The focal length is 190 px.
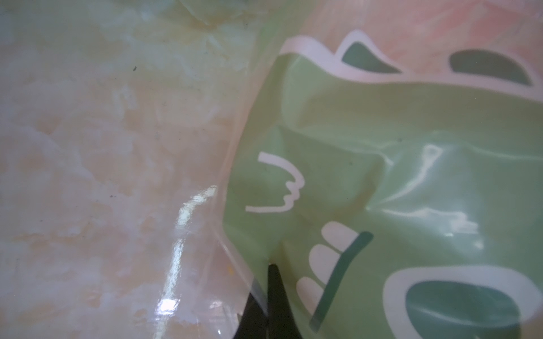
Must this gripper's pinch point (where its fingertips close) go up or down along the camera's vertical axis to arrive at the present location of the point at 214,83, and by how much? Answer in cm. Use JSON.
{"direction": "up", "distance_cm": 10.4}

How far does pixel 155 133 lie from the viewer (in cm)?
12.3

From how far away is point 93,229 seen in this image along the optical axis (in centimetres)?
11.4

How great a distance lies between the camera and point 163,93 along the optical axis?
12.5cm

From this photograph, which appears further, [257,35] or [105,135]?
[257,35]

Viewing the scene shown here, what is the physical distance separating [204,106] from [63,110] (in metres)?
0.082

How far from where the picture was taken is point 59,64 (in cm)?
11.5

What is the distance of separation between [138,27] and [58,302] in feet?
0.537

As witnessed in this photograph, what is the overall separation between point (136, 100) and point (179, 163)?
0.046m

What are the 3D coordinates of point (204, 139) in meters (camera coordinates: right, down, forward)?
(-0.044, -0.018, 0.128)

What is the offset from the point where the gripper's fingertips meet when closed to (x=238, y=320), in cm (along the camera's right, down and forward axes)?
(-2.1, 4.6, 3.1)

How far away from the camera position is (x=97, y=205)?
0.115 metres

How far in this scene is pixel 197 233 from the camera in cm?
12.5

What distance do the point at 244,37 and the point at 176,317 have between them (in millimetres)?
182

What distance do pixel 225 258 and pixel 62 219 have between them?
98 millimetres

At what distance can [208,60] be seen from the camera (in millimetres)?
131

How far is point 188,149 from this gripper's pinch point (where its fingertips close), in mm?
87

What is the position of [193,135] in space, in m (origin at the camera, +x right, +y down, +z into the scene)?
(-0.051, -0.020, 0.127)

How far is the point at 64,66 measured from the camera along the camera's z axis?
0.379 ft

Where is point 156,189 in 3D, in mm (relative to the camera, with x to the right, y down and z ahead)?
(-72, 14, 121)

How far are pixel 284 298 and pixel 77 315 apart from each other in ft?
0.425

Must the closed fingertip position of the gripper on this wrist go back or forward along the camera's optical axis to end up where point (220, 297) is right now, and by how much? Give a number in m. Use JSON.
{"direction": "forward", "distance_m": 0.030}

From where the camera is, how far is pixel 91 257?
0.113 m
